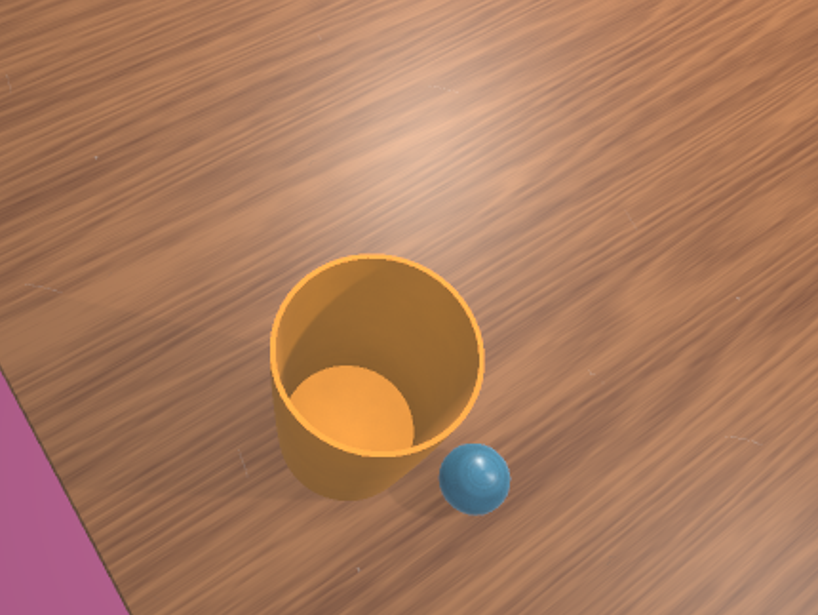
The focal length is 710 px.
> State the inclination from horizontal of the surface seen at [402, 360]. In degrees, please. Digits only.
88
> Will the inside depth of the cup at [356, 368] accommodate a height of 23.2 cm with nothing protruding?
No.
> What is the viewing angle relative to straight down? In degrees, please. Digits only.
26
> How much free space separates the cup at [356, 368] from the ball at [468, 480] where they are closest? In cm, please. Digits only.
1.6
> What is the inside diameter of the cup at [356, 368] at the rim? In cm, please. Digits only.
9.3
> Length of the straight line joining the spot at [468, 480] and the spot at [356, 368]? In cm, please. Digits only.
10.4
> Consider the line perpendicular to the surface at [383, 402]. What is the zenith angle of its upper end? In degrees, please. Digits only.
0
